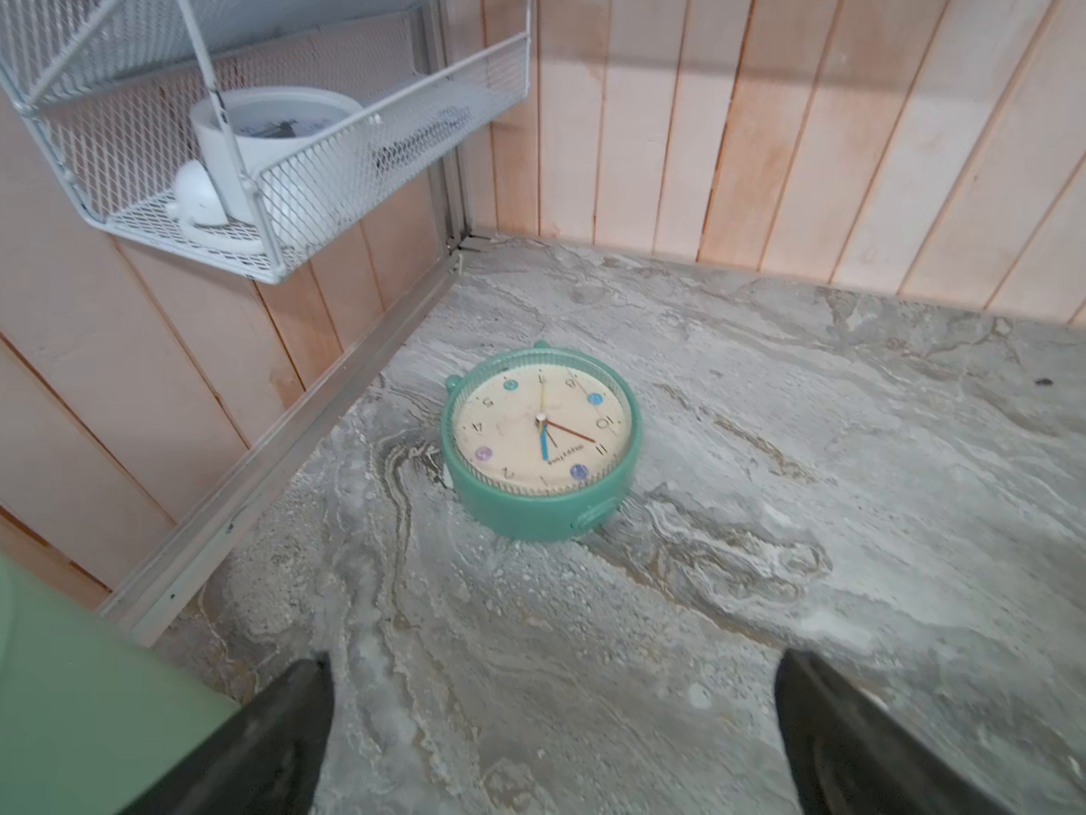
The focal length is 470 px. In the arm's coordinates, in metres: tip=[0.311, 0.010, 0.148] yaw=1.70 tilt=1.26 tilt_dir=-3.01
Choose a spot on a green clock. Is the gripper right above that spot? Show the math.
Green clock: pixel (540, 422)
Spot straight below the gripper: (555, 795)
Offset right in the picture ≈ -0.008 m
Offset up in the picture ≈ 0.160 m
Picture right, in the arm's axes = (cos(yaw), sin(yaw)) = (cos(1.70), sin(1.70)) = (-0.129, 0.992)
Picture up, in the arm's axes = (-sin(yaw), cos(yaw)) = (-0.992, -0.129)
Move = offset right × picture right + offset up × picture up = -0.008 × (-0.129, 0.992) + 0.160 × (-0.992, -0.129) = (-0.158, -0.029) m
Target = tip + move = (0.311, 0.010) + (-0.158, -0.029) = (0.153, -0.019) m
Length of the move = √((-0.158)² + (-0.029)²) = 0.161 m
Lined up (within 0.02 m)? 0.161 ≥ 0.02, so no
